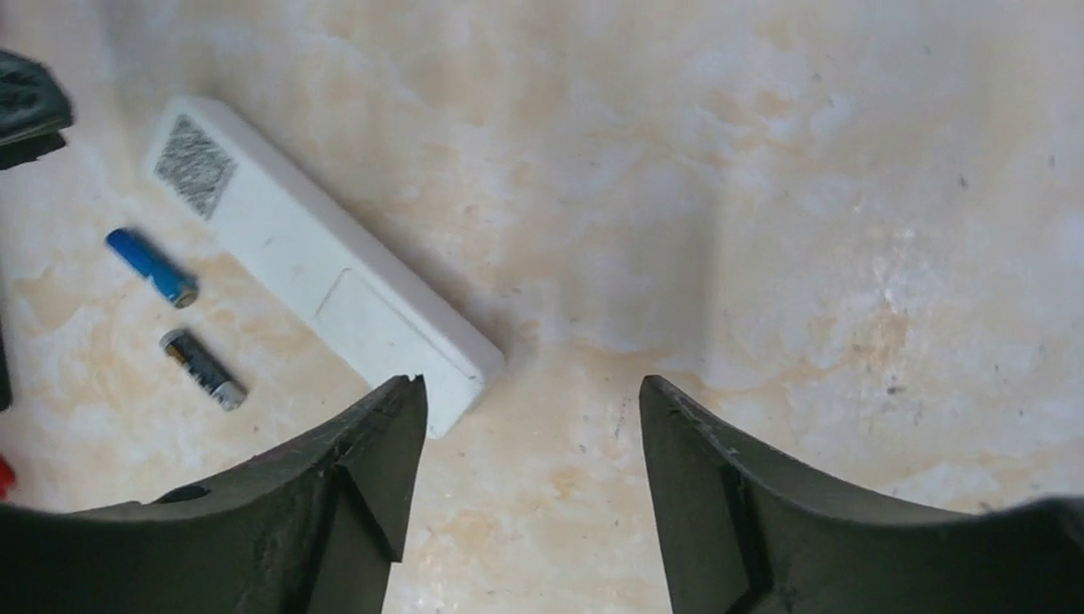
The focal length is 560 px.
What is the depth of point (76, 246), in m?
0.249
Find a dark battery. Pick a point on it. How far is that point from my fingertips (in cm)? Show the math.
Where the fingertips would meet: at (527, 387), depth ≈ 14.9 cm
Dark battery: at (185, 351), depth ≈ 23.3 cm
Forward = object depth - fingertip depth = 23.3 - 14.9 = 8.4 cm
Right of the fingertips ≈ -14.7 cm
Down from the fingertips ≈ -0.3 cm
Straight-line distance = sqrt(forward^2 + right^2 + down^2) = sqrt(8.4^2 + (-14.7)^2 + (-0.3)^2) = 16.9 cm
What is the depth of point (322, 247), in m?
0.185
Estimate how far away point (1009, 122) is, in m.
0.142
